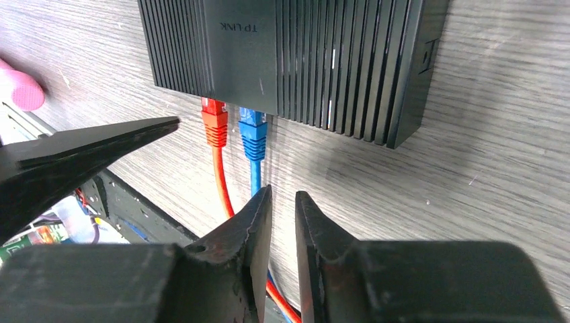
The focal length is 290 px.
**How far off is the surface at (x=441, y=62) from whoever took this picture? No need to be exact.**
Around 0.10 m

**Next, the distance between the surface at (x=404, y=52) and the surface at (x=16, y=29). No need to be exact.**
Around 0.48 m

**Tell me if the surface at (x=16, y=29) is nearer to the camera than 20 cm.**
No

